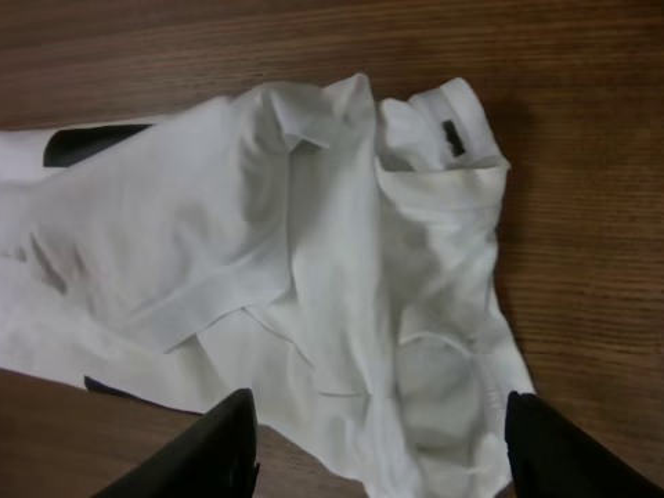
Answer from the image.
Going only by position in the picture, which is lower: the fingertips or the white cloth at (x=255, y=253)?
the fingertips
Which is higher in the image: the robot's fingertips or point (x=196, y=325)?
point (x=196, y=325)
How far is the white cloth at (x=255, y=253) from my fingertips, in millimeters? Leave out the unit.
102
